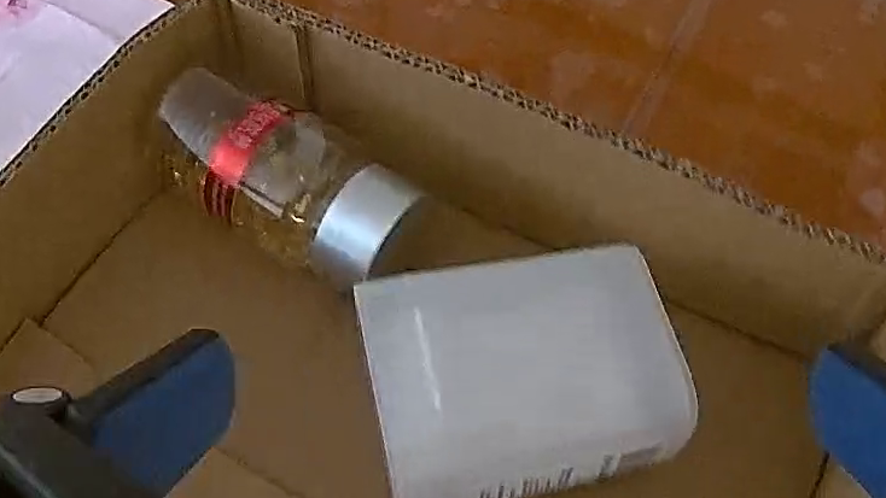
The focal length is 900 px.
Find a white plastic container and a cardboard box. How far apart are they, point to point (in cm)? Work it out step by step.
White plastic container: pixel (526, 378), depth ≈ 22.5 cm
Cardboard box: pixel (76, 264), depth ≈ 27.2 cm
Gap across the image ≈ 15.1 cm
Depth gap = 27.2 - 22.5 = 4.7 cm
Straight-line distance = √(gap across the image² + depth gap²) = √(15.1² + 4.7²) = 15.8 cm
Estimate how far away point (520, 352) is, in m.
0.229
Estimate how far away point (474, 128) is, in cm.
27.3
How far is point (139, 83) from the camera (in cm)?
27.1
